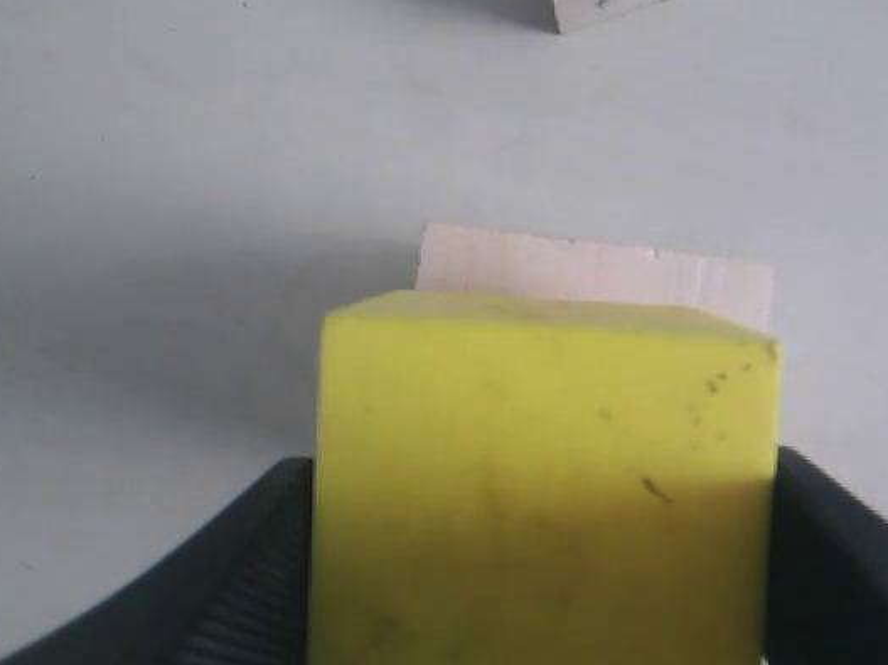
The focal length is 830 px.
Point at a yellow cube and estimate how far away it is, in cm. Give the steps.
Location: (548, 472)
Opposite edges: (315, 503), (768, 522)
Size in the image = √((768 - 315)² + (522 - 503)²) = 453 px
Physical size ≈ 5.4 cm
Distance = focal length × physical size / size in the image = 830 × 5.4 / 453 = 9.9 cm
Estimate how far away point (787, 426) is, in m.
0.26
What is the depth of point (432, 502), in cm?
9.8
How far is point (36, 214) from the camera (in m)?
0.28
